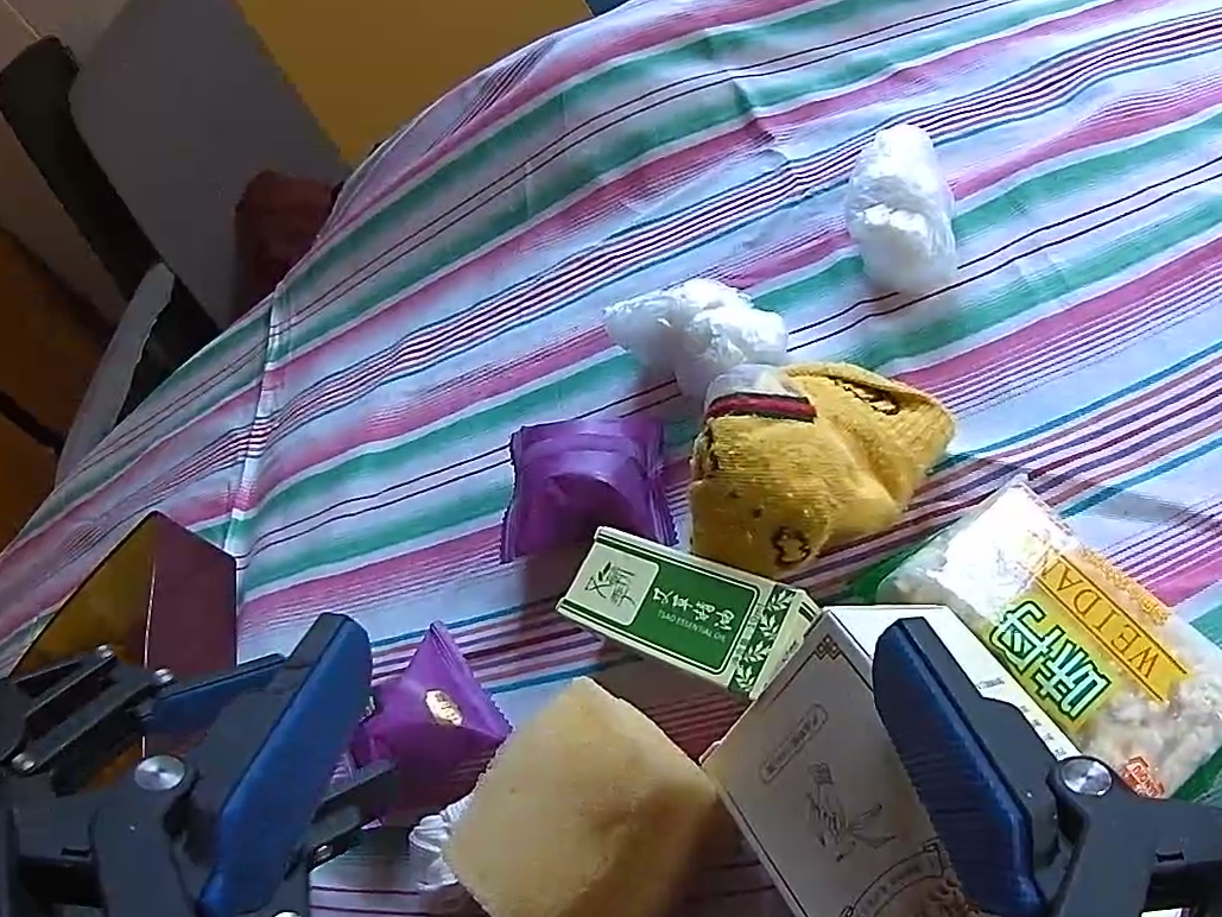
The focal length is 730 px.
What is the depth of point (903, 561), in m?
0.188
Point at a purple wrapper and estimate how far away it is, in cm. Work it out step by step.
Location: (582, 476)
Edge pixels: (513, 493), (658, 477)
Size in pixels = √((658 - 513)² + (493 - 477)²) = 146 px
True size ≈ 5.0 cm
Distance from the camera = focal length × true size / size in pixels = 730 × 5.0 / 146 = 25.0 cm
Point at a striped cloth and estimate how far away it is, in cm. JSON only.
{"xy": [1216, 219], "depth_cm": 20.1}
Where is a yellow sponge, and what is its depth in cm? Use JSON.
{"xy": [589, 824], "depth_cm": 13.4}
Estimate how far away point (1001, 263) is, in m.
0.243
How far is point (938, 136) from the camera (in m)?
0.293
